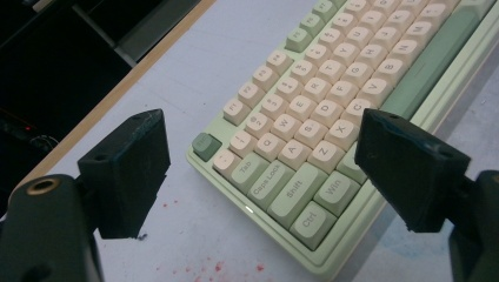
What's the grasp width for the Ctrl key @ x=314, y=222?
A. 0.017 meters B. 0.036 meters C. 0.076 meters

A

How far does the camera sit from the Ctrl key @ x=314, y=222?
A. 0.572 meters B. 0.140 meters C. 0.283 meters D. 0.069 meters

B

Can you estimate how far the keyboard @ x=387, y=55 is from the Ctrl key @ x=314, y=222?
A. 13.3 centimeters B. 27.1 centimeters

A

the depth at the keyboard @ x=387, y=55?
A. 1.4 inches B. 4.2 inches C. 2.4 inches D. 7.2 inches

D

